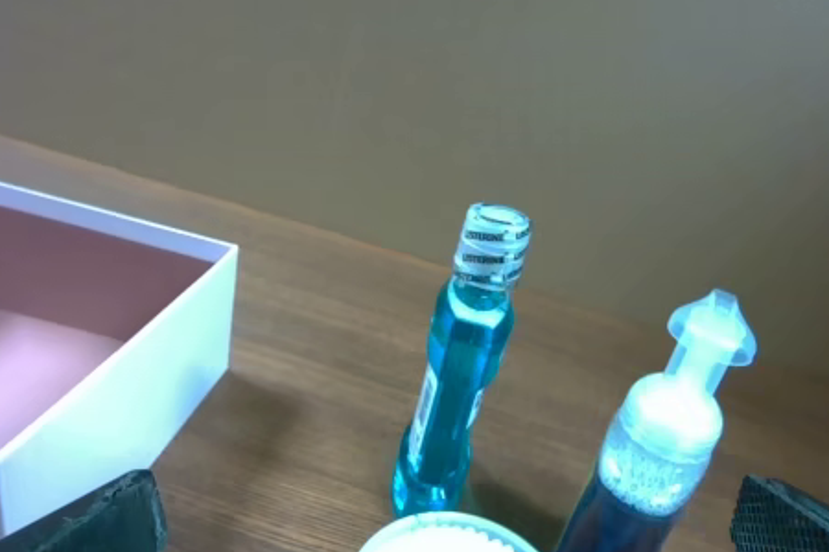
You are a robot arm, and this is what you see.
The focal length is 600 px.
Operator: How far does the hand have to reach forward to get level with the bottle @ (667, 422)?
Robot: 0.127 m
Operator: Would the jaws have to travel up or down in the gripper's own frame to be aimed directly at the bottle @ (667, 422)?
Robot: down
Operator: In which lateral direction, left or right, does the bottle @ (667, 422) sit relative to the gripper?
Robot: right
